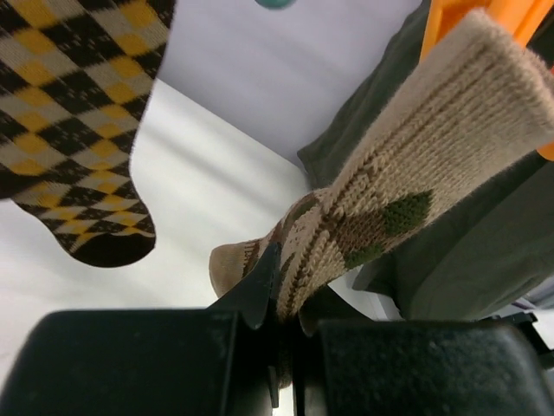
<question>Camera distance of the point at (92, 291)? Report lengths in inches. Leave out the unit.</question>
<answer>14.6</answer>
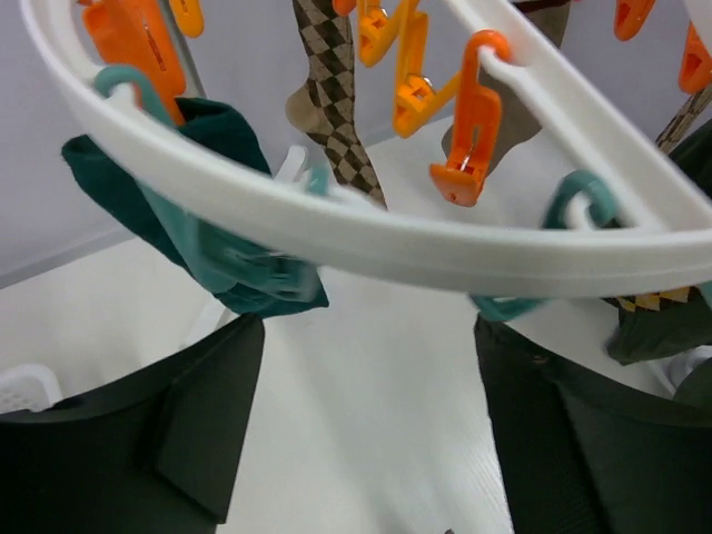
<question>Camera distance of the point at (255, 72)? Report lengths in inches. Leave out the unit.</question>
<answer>22.0</answer>
